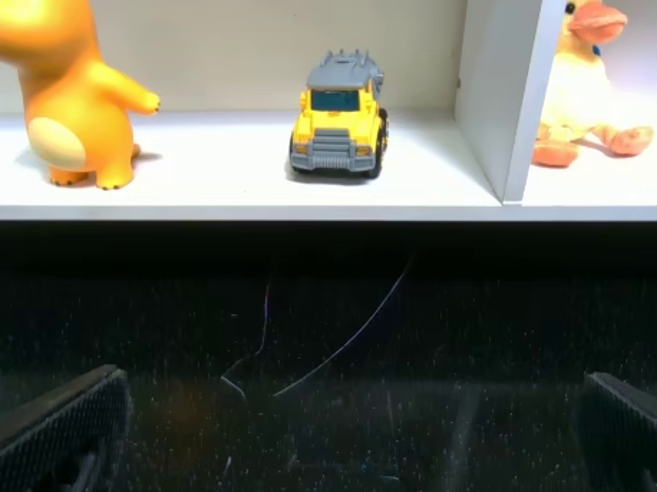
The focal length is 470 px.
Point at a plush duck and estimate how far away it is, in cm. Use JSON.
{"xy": [578, 99], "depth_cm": 34.1}
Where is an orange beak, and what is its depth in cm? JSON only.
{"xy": [597, 26], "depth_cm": 32.6}
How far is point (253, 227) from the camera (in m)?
0.473
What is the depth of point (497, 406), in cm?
28.1
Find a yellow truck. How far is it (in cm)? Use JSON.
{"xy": [339, 142], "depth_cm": 30.6}
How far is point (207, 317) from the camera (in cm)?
35.8
